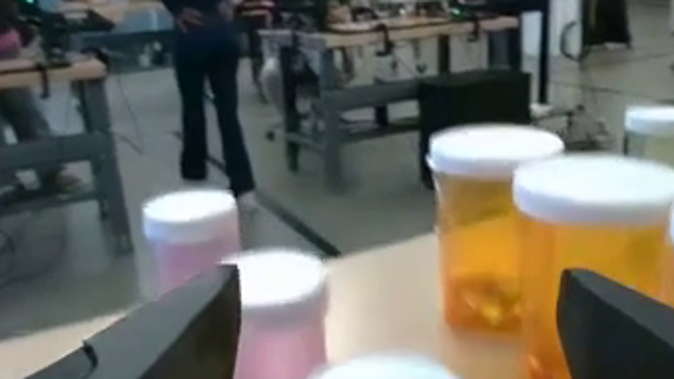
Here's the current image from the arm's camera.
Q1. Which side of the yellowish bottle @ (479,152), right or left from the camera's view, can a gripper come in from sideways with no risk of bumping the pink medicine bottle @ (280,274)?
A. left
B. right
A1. B

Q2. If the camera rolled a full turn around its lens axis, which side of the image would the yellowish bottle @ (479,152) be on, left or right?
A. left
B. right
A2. B

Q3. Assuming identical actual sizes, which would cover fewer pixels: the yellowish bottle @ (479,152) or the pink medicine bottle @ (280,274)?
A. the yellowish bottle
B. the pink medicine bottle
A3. A

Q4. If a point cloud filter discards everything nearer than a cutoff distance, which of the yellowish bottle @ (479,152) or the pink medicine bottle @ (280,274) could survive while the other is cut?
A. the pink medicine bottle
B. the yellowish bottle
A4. B

